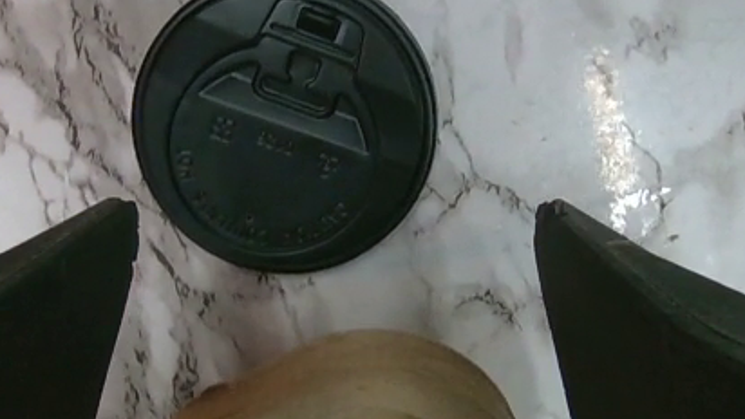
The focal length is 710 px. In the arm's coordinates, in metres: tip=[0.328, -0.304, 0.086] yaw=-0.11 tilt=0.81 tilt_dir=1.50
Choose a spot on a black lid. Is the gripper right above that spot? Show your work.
Black lid: at (284, 121)
Going straight down, the gripper lands at: (350, 184)
Gap right in the picture ≈ -0.019 m
Gap up in the picture ≈ 0.018 m
Picture right, in the arm's axes = (cos(yaw), sin(yaw)) = (cos(-0.11), sin(-0.11)) = (0.994, -0.110)
Picture up, in the arm's axes = (-sin(yaw), cos(yaw)) = (0.110, 0.994)
Move = gap right × picture right + gap up × picture up = -0.019 × (0.994, -0.110) + 0.018 × (0.110, 0.994) = (-0.017, 0.020) m
New position = tip + move = (0.328, -0.304) + (-0.017, 0.020) = (0.311, -0.284) m
Length of the move = √((-0.017)² + 0.020²) = 0.026 m
Lined up (within 0.02 m)? 0.026 ≥ 0.02, so no
